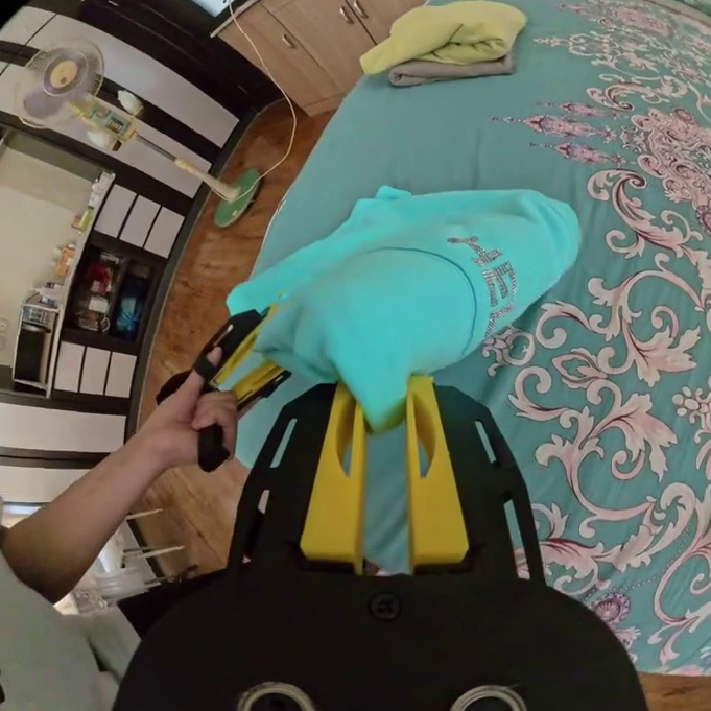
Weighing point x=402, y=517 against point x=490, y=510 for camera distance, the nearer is point x=490, y=510.
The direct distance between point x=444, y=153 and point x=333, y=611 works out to 47.4 cm.
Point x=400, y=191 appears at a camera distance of 35.9 cm.
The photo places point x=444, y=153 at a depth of 35.4 cm.
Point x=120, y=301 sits 195.6 cm from the camera.
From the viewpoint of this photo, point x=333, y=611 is 4.1 cm away.
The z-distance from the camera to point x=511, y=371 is 25.7 cm.
